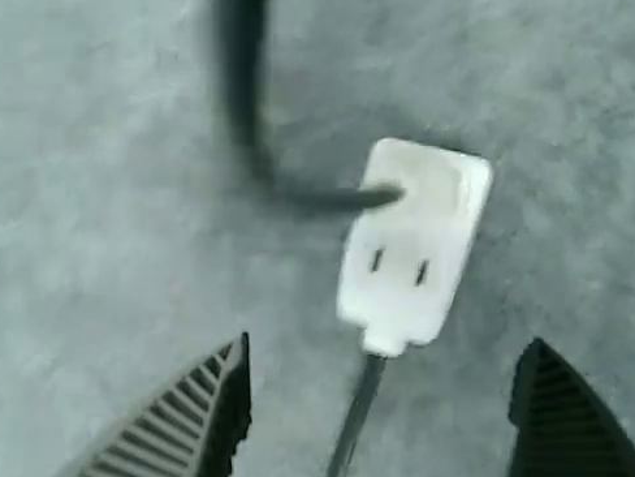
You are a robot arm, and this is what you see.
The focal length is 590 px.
What's the as-the-crow-flies distance from the spot at (59, 252) to the white outlet socket near (413, 252)? Answer in a sentence. -> A string stretched from the spot at (59, 252) to the white outlet socket near (413, 252) would measure 130 mm.
What's the as-the-crow-flies distance from the spot at (165, 151) to the spot at (181, 462)? Answer in a sentence. -> A string stretched from the spot at (165, 151) to the spot at (181, 462) would measure 126 mm.
What's the as-the-crow-flies distance from the spot at (279, 185) to the spot at (251, 245)? Answer in a sentence. -> A string stretched from the spot at (279, 185) to the spot at (251, 245) would measure 21 mm.
What's the as-the-crow-flies distance from the spot at (424, 394) to the spot at (397, 273)? Answer in a sentence. -> A string stretched from the spot at (424, 394) to the spot at (397, 273) would measure 42 mm.
Estimate the distance from the camera to the white outlet socket near (413, 252). Answer in a sentence. -> The white outlet socket near (413, 252) lies at roughly 149 mm from the camera.
